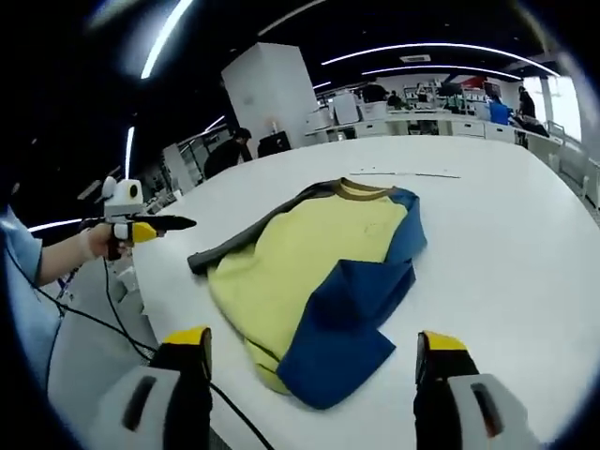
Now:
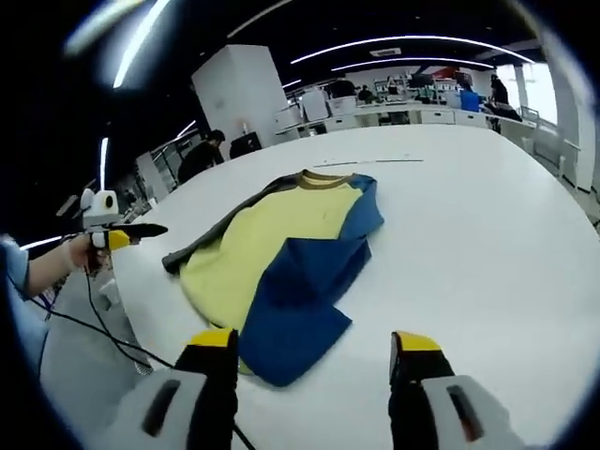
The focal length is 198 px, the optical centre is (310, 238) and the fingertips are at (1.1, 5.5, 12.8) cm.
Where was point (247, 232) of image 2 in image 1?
[284, 239]
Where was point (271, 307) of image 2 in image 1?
[317, 330]
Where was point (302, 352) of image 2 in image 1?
[345, 376]
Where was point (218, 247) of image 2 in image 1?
[252, 253]
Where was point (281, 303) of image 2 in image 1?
[327, 326]
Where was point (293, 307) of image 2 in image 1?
[339, 331]
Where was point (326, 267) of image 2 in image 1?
[374, 292]
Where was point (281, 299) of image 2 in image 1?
[328, 322]
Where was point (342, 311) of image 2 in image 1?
[387, 336]
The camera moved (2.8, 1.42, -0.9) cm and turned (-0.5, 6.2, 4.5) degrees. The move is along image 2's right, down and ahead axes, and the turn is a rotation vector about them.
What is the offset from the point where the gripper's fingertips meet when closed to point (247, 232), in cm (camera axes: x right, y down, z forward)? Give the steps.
Same point in image 1: (284, 239)
Lens distortion: too large to triangulate
Estimated depth: about 31.2 cm
Right of the camera: about -10.1 cm
Down from the camera: about -1.1 cm
Offset = (right, down, depth) - fingertips = (-10.1, -1.1, 31.2) - (1.1, 5.5, 12.8) = (-11.2, -6.6, 18.4) cm
Would the fingertips close on that exact spot? no
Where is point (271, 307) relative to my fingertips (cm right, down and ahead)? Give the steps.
Same point in image 1: (317, 330)
Lens distortion: too large to triangulate
Estimated depth: about 15.4 cm
Right of the camera: about -3.2 cm
Down from the camera: about 5.7 cm
Offset = (right, down, depth) - fingertips = (-3.2, 5.7, 15.4) - (1.1, 5.5, 12.8) = (-4.3, 0.2, 2.6) cm
Would the fingertips close on that exact spot? no
